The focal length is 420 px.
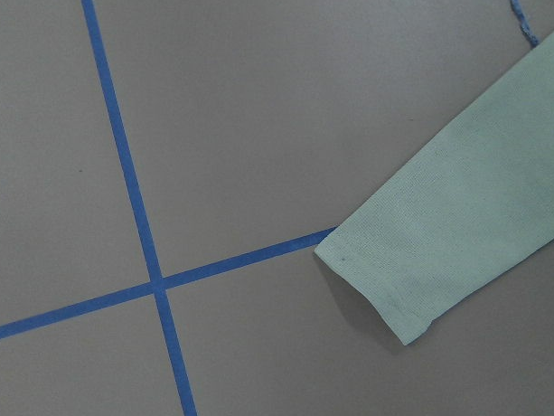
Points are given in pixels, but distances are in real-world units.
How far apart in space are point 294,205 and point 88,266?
18.0 centimetres

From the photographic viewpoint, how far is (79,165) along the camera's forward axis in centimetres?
36.1

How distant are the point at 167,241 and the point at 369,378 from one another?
0.203 metres

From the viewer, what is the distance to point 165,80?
37.8 cm

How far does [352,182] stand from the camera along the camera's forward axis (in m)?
0.374

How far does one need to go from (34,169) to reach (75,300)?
11.8 cm

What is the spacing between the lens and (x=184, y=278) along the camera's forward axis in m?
0.351

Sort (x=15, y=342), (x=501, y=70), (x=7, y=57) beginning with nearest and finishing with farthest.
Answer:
1. (x=15, y=342)
2. (x=7, y=57)
3. (x=501, y=70)

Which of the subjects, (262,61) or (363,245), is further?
(262,61)

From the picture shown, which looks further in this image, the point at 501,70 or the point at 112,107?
the point at 501,70

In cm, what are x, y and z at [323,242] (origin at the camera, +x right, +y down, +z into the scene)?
(3.9, 3.0, 35.8)

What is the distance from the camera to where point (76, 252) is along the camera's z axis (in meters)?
0.350

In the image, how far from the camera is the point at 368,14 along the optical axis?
15.84 inches

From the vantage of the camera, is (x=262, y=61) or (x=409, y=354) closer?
(x=409, y=354)

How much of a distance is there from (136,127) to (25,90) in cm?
10.3

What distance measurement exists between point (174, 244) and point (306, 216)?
4.54 inches

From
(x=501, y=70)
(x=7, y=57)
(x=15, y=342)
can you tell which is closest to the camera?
(x=15, y=342)

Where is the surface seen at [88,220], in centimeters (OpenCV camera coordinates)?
(-15.9, 1.0, 35.4)

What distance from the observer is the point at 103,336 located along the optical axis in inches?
13.38

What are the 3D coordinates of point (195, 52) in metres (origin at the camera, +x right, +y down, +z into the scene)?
(-0.074, -0.142, 0.385)

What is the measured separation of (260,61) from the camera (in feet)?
1.270

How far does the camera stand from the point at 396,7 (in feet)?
1.331

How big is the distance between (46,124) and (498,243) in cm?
40.8
